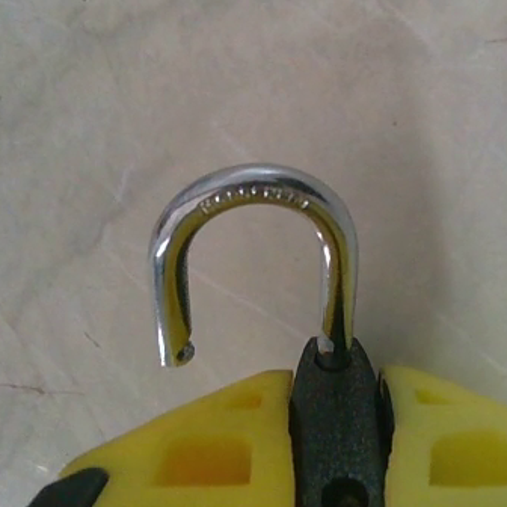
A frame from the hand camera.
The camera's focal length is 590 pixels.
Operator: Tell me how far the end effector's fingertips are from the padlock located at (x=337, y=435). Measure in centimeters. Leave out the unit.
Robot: 2.0
